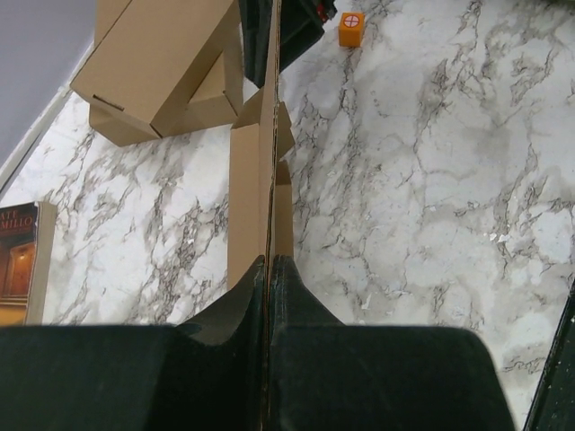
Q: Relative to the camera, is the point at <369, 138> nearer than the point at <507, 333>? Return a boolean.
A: false
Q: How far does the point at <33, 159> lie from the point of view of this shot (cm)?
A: 51.9
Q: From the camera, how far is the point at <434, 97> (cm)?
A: 43.2
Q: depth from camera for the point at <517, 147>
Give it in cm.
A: 39.7
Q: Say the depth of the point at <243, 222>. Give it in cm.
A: 29.2
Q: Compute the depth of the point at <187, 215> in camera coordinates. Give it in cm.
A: 44.8
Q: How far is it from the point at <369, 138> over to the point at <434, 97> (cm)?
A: 9.5
